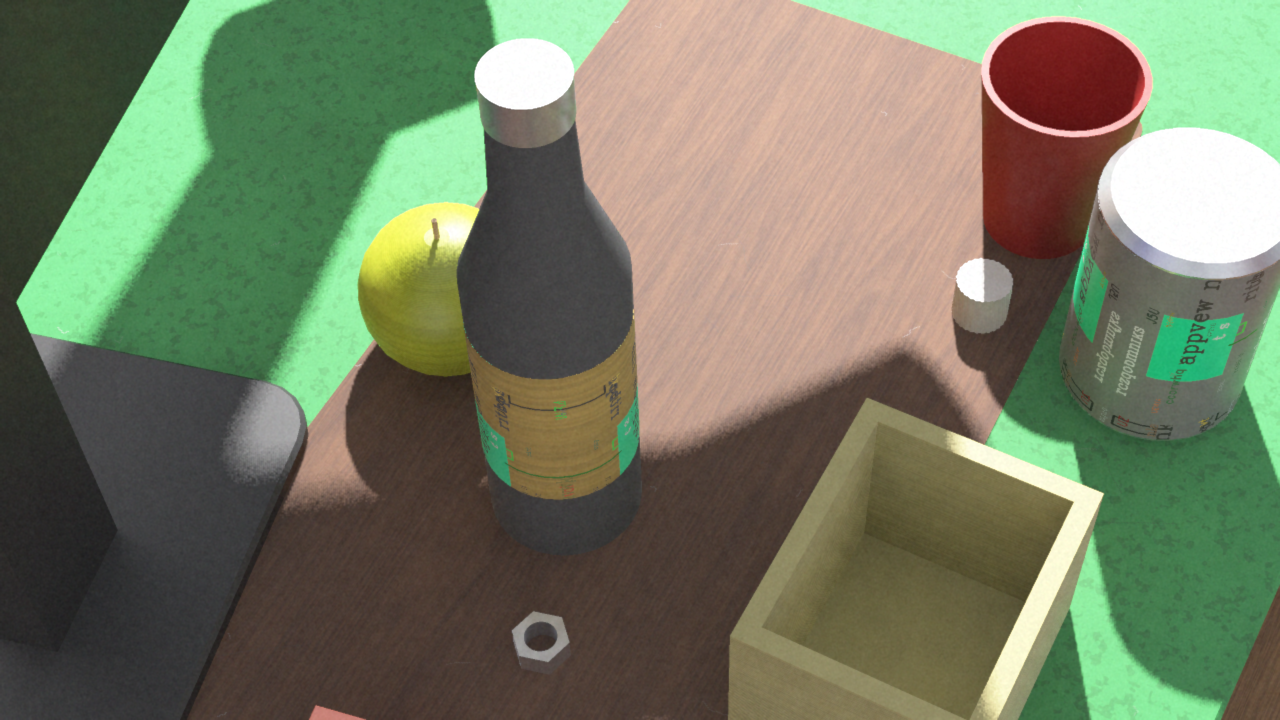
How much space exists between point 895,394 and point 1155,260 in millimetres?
137

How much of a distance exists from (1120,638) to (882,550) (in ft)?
0.309

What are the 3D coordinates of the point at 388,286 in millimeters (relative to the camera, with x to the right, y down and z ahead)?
(-99, -29, 777)

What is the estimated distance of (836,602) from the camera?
29.41 inches

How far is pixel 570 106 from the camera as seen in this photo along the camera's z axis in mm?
603

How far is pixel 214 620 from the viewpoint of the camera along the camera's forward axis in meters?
0.741

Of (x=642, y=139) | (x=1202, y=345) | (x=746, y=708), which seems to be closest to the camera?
(x=746, y=708)

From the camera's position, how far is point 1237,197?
72.3 centimetres

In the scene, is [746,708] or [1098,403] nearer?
[746,708]

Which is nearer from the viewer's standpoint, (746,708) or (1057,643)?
(746,708)

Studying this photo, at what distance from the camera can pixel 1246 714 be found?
1415mm

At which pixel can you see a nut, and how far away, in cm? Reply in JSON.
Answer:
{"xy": [535, 629], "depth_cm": 74.1}

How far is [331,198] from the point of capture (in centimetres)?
88.2

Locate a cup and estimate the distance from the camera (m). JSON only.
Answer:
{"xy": [1057, 94], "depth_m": 0.839}

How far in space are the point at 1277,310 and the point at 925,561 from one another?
0.200 meters

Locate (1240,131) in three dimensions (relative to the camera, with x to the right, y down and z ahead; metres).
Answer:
(0.271, -0.103, 0.892)

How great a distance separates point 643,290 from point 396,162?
0.446 ft

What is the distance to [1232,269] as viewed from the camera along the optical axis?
0.705 meters

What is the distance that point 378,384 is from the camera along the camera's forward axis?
0.818 metres
